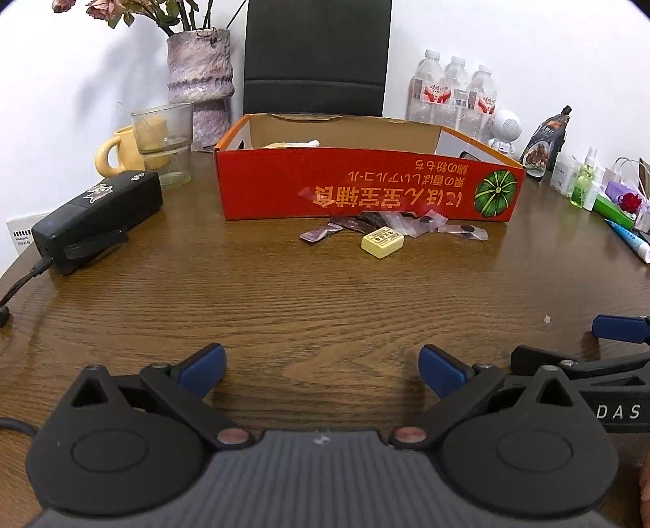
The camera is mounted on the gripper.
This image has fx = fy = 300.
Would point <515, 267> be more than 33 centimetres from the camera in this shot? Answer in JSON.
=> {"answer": false}
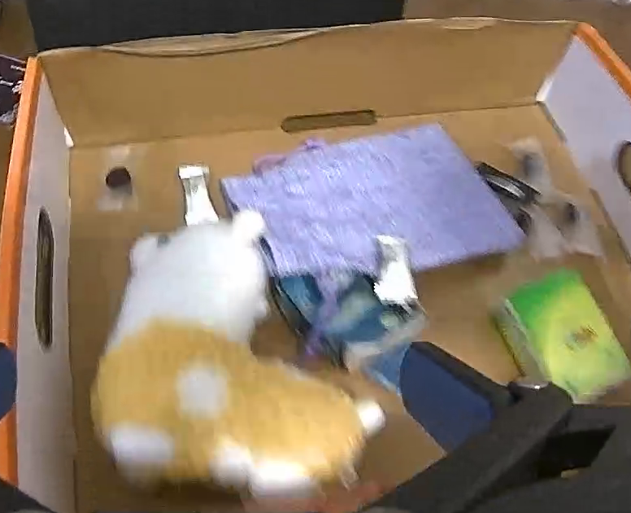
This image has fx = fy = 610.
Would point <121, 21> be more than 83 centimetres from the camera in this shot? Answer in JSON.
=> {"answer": false}
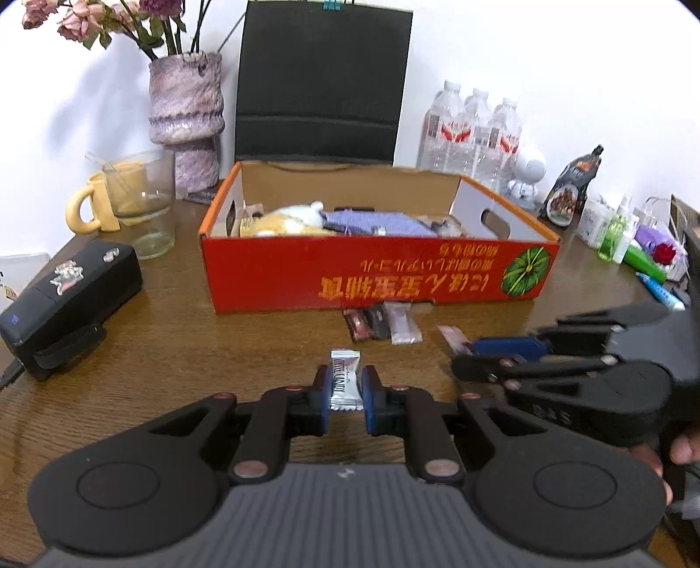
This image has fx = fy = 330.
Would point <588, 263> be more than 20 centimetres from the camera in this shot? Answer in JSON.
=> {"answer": true}
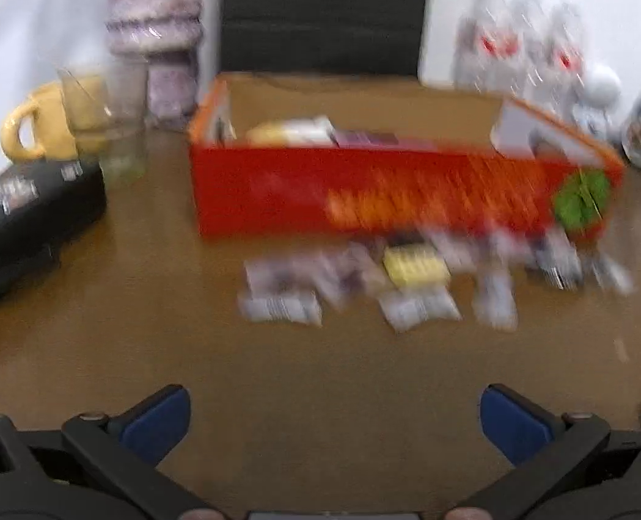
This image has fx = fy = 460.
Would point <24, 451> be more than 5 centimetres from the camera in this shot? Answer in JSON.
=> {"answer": true}
